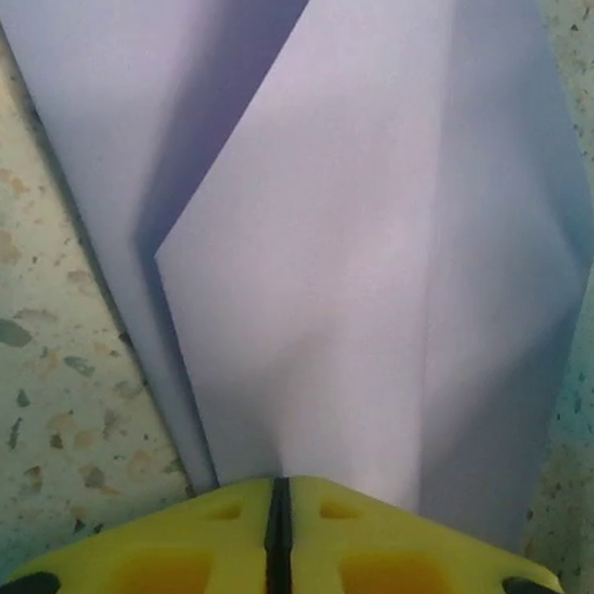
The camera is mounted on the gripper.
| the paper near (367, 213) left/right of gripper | Right. |
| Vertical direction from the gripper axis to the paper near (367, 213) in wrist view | Up. |
